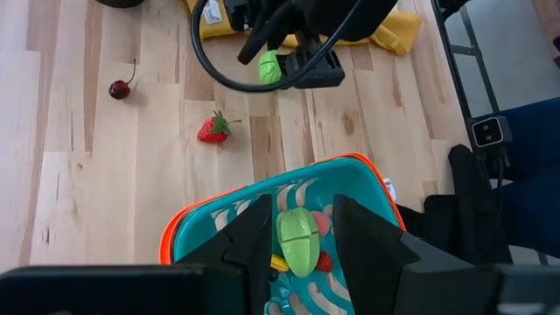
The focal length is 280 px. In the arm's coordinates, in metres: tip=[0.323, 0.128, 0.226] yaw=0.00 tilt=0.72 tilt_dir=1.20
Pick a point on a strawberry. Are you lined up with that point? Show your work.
Strawberry: pixel (213, 129)
Going straight down, the gripper lands at: (229, 238)
Error right in the image ≈ -0.030 m
Error up in the image ≈ 0.119 m
Image right, in the arm's axes = (cos(yaw), sin(yaw)) = (cos(0.00), sin(0.00)) = (1.000, 0.000)
Image up, in the arm's axes = (-sin(yaw), cos(yaw)) = (0.000, 1.000)
Move = error right · image right + error up · image up = -0.030 · (1.000, 0.000) + 0.119 · (0.000, 1.000) = (-0.030, 0.119) m
New position = tip + move = (0.323, 0.128) + (-0.030, 0.119) = (0.293, 0.247) m
Distance to move = √((-0.030)² + 0.119²) = 0.123 m
Lined up (within 0.02 m)? 0.123 ≥ 0.02, so no
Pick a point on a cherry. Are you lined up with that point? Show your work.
Cherry: pixel (120, 87)
Going straight down, the gripper lands at: (229, 238)
Error right in the image ≈ -0.136 m
Error up in the image ≈ 0.161 m
Image right, in the arm's axes = (cos(yaw), sin(yaw)) = (cos(0.00), sin(0.00)) = (1.000, 0.000)
Image up, in the arm's axes = (-sin(yaw), cos(yaw)) = (0.000, 1.000)
Move = error right · image right + error up · image up = -0.136 · (1.000, 0.000) + 0.161 · (0.000, 1.000) = (-0.136, 0.161) m
New position = tip + move = (0.323, 0.128) + (-0.136, 0.161) = (0.187, 0.289) m
Distance to move = √((-0.136)² + 0.161²) = 0.211 m
Lined up (within 0.02 m)? 0.211 ≥ 0.02, so no
